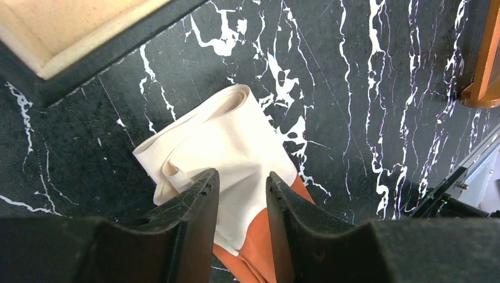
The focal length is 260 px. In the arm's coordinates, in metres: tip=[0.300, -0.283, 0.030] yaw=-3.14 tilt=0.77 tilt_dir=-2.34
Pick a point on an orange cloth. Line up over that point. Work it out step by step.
Orange cloth: at (250, 266)
Where the gripper would land: (236, 170)
Error right in the picture ≈ 0.009 m
Error up in the picture ≈ -0.076 m
Picture right, in the arm's axes = (cos(yaw), sin(yaw)) = (cos(-3.14), sin(-3.14)) = (-1.000, -0.002)
Picture up, in the arm's axes = (-sin(yaw), cos(yaw)) = (0.002, -1.000)
Move = error right × picture right + error up × picture up = 0.009 × (-1.000, -0.002) + (-0.076) × (0.002, -1.000) = (-0.009, 0.076) m
Goal = tip + move = (0.300, -0.283) + (-0.009, 0.076) = (0.291, -0.207) m
Length of the move = √((-0.009)² + 0.076²) = 0.077 m
Lined up before moving (within 0.02 m)? 0.077 ≥ 0.02, so no
